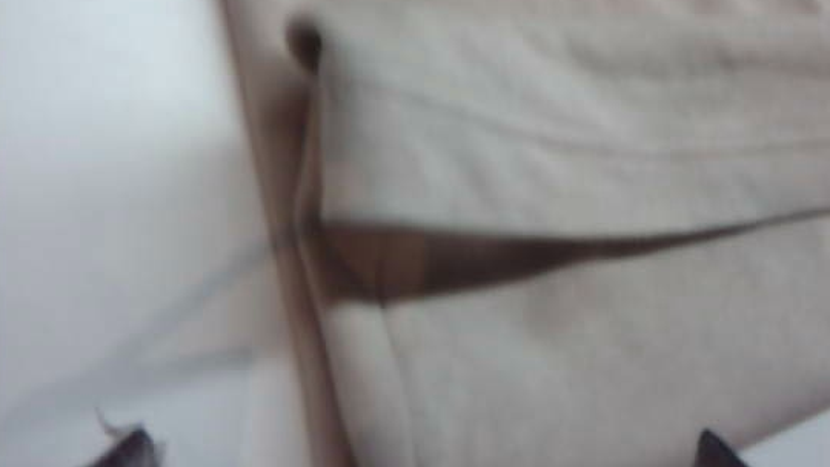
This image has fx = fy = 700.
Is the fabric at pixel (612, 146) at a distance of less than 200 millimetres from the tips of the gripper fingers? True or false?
true
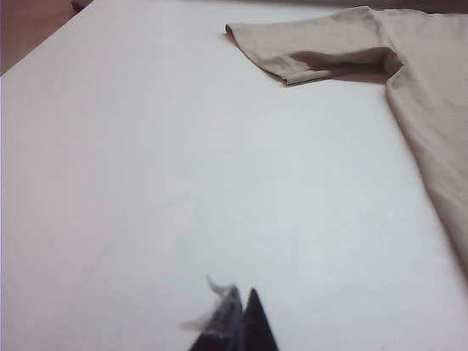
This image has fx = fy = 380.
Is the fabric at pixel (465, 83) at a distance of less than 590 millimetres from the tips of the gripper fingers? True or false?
true
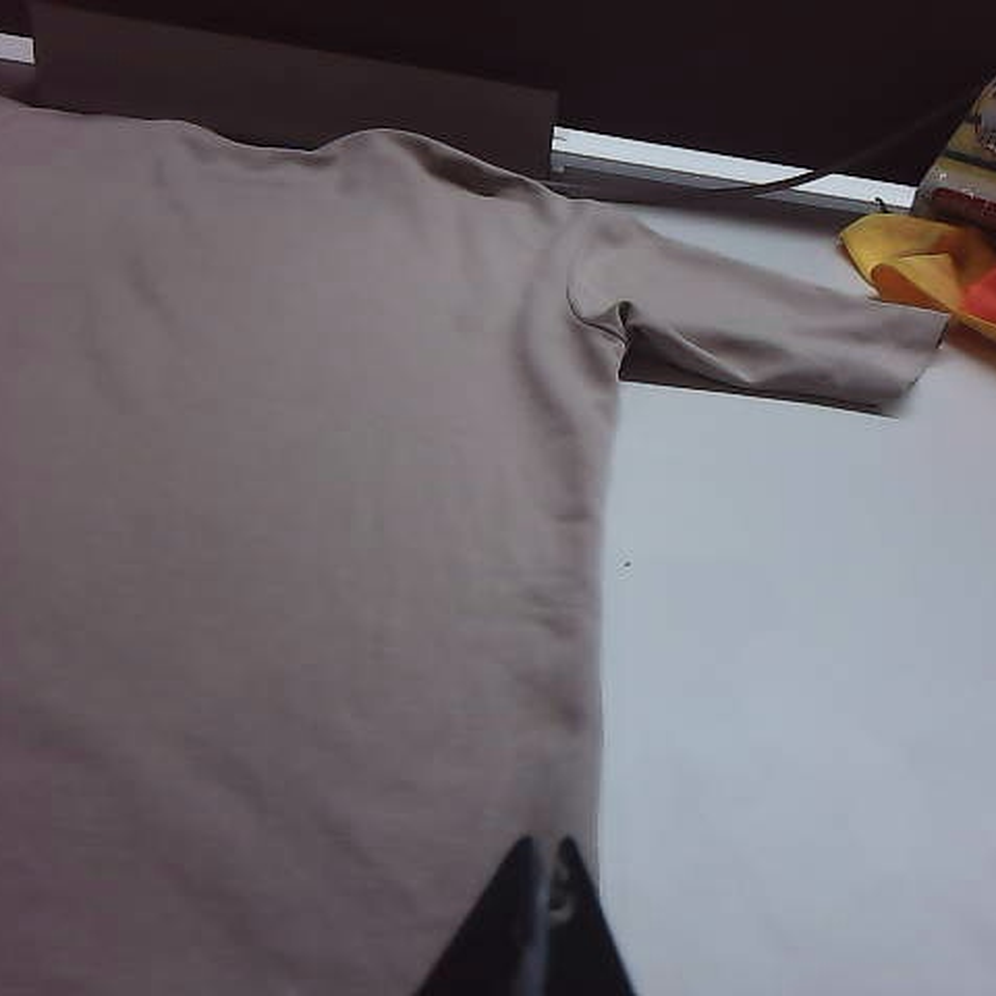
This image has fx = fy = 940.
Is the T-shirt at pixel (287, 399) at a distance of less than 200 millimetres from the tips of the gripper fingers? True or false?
false
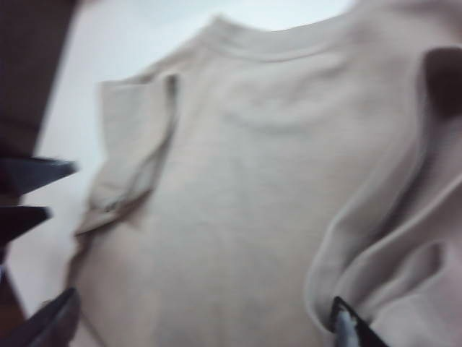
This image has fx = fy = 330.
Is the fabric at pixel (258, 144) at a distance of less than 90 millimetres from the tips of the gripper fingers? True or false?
false
